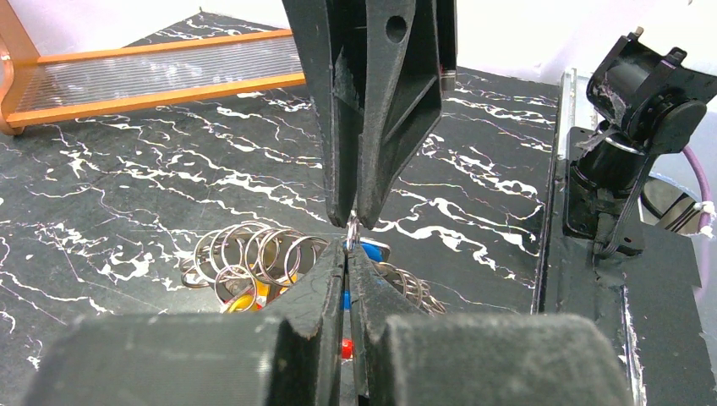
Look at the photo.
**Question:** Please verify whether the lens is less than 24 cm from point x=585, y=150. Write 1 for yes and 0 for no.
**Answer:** 0

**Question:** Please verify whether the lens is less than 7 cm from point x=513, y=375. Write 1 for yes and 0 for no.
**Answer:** 1

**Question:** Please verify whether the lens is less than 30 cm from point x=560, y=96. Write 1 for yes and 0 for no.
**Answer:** 0

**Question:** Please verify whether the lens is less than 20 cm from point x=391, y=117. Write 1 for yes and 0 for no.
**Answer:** 1

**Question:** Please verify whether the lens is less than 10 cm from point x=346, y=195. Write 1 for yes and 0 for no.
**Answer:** 0

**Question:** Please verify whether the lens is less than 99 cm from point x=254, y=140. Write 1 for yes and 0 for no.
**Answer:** 1

